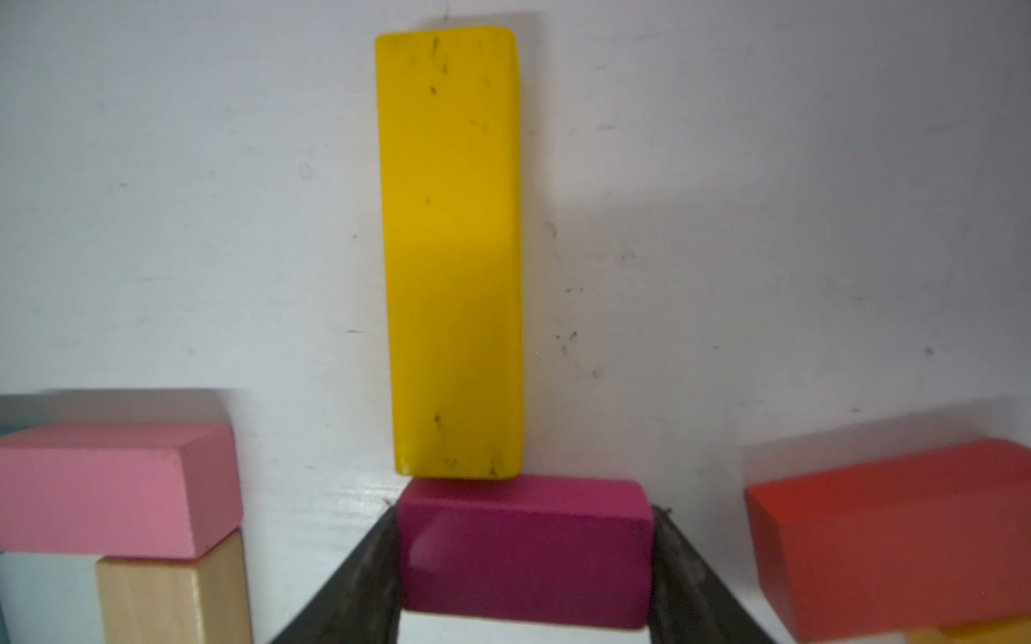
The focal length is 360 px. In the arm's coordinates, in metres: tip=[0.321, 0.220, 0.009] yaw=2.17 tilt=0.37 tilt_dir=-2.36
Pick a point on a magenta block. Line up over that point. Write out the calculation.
Magenta block: at (531, 548)
Where the gripper would land: (534, 530)
Error right in the image ~ 0.000 m
Error up in the image ~ 0.005 m (measured in the arm's xy plane; from this camera angle, the point appears below the landing spot)
Image right, in the arm's axes = (cos(yaw), sin(yaw)) = (cos(2.17), sin(2.17)) = (-0.564, 0.826)
Image up, in the arm's axes = (-sin(yaw), cos(yaw)) = (-0.826, -0.564)
Move = error right * image right + error up * image up = 0.000 * (-0.564, 0.826) + 0.005 * (-0.826, -0.564) = (-0.004, -0.003) m
New position = tip + move = (0.321, 0.220) + (-0.004, -0.003) = (0.317, 0.217) m
Distance to move = sqrt((-0.004)**2 + (-0.003)**2) = 0.005 m
Lined up before the move (within 0.02 m)? 0.005 < 0.02, so yes
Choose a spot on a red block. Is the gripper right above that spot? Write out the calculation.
Red block: at (893, 544)
Where the gripper would land: (534, 530)
Error right in the image ~ 0.078 m
Error up in the image ~ 0.007 m (measured in the arm's xy plane; from this camera angle, the point appears below the landing spot)
Image right, in the arm's axes = (cos(yaw), sin(yaw)) = (cos(2.17), sin(2.17)) = (-0.564, 0.826)
Image up, in the arm's axes = (-sin(yaw), cos(yaw)) = (-0.826, -0.564)
Move = error right * image right + error up * image up = 0.078 * (-0.564, 0.826) + 0.007 * (-0.826, -0.564) = (-0.050, 0.060) m
New position = tip + move = (0.321, 0.220) + (-0.050, 0.060) = (0.271, 0.280) m
Distance to move = sqrt((-0.050)**2 + 0.060**2) = 0.078 m
Lined up (within 0.02 m)? 0.078 >= 0.02, so no
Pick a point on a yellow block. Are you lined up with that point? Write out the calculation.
Yellow block: at (445, 74)
Where the gripper would land: (534, 530)
Error right in the image ~ -0.020 m
Error up in the image ~ 0.101 m
Image right, in the arm's axes = (cos(yaw), sin(yaw)) = (cos(2.17), sin(2.17)) = (-0.564, 0.826)
Image up, in the arm's axes = (-sin(yaw), cos(yaw)) = (-0.826, -0.564)
Move = error right * image right + error up * image up = -0.020 * (-0.564, 0.826) + 0.101 * (-0.826, -0.564) = (-0.072, -0.073) m
New position = tip + move = (0.321, 0.220) + (-0.072, -0.073) = (0.249, 0.147) m
Distance to move = sqrt((-0.072)**2 + (-0.073)**2) = 0.103 m
Lined up (within 0.02 m)? 0.103 >= 0.02, so no
